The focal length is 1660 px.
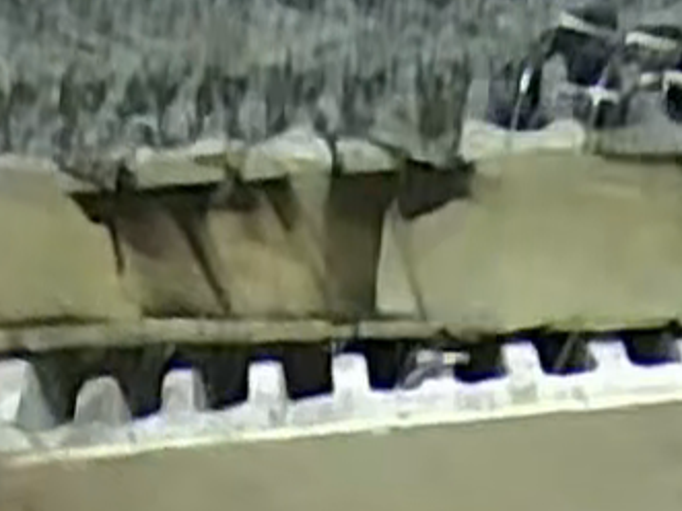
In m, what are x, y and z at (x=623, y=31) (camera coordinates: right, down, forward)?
(0.133, -0.105, 0.779)

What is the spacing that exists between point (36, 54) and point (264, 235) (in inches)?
8.41

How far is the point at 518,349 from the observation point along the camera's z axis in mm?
651

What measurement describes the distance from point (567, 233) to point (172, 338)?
16.2cm

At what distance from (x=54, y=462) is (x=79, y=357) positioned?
63 mm

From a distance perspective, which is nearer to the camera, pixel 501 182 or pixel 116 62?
pixel 501 182

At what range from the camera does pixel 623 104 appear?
2.209 feet

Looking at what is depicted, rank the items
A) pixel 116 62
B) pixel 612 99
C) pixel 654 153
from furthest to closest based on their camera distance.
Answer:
pixel 116 62
pixel 612 99
pixel 654 153

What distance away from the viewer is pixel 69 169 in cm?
63.6

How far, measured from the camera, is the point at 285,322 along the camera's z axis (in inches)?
25.84

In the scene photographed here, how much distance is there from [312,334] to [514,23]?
0.203 m

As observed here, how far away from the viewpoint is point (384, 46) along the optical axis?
77.7cm

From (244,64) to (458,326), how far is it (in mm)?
194

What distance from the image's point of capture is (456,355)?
650 millimetres

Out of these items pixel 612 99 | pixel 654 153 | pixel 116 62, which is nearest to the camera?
pixel 654 153

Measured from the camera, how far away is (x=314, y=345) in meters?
0.664

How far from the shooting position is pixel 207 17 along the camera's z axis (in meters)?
0.784

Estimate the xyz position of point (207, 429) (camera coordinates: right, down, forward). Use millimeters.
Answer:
(-50, 66, 623)

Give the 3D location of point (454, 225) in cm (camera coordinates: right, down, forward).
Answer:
(4.3, -1.1, 62.5)

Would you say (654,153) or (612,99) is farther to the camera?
(612,99)

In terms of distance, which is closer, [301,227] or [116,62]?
[301,227]

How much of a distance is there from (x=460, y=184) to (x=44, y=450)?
0.186 metres

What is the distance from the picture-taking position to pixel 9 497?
623 millimetres
